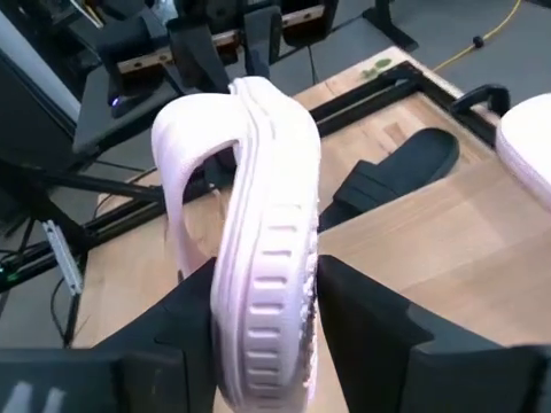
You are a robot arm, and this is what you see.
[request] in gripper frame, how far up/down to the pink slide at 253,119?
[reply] 1.7 in up
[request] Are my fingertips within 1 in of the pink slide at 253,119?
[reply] no
